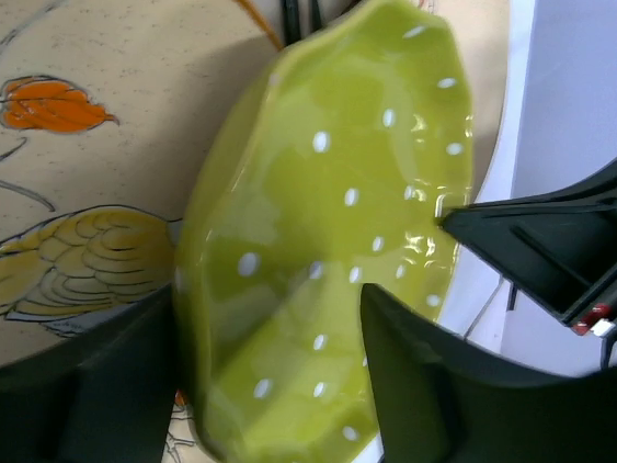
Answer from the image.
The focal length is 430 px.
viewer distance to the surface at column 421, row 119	8.0 inches
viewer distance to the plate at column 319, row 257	6.7 inches
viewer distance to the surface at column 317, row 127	5.9 inches
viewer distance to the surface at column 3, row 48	3.6 inches
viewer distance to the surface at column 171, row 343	4.8 inches
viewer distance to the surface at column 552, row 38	19.3 inches
